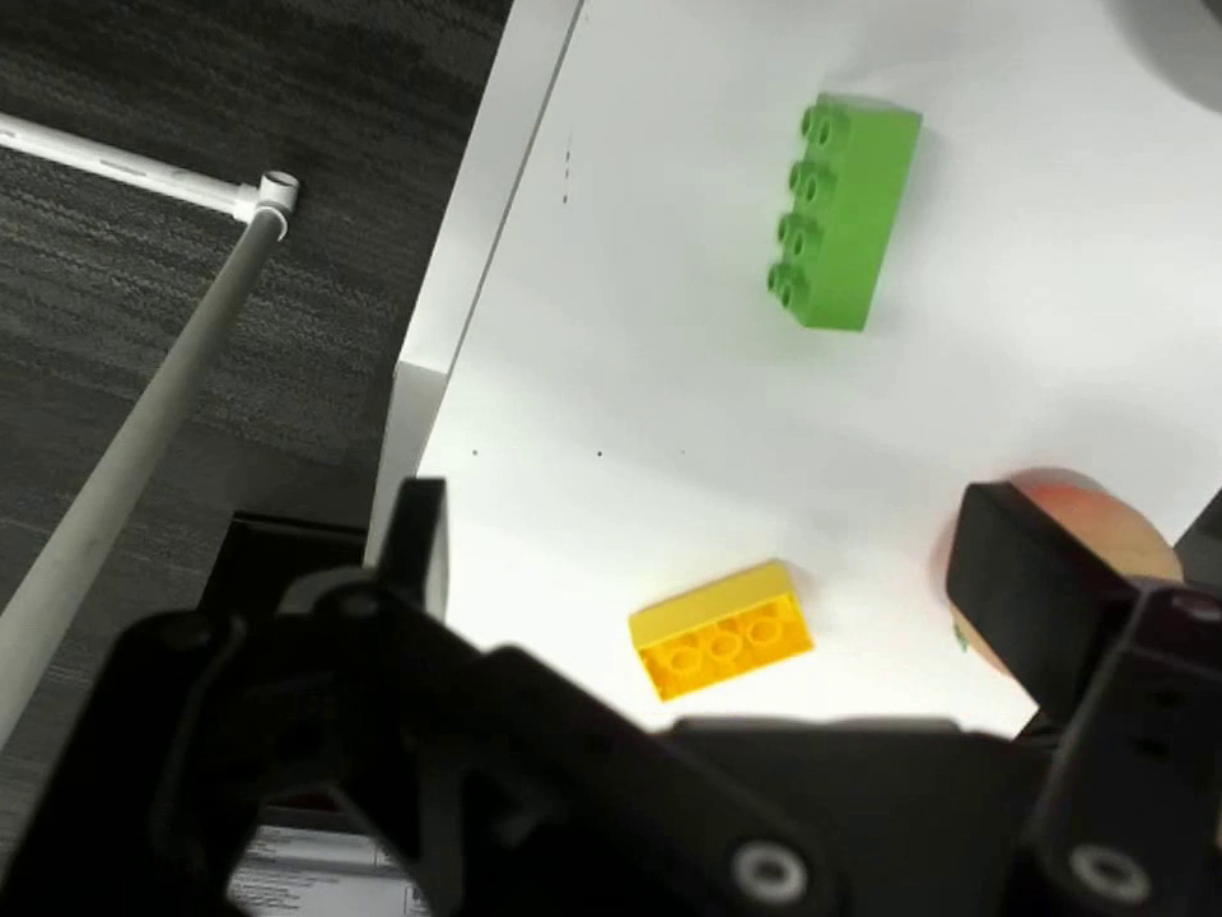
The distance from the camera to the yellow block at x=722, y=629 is 14.0 in.
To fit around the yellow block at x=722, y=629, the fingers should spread 1.5 in.
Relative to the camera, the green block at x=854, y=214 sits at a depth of 10.5 in.
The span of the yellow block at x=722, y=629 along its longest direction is 2.5 in.
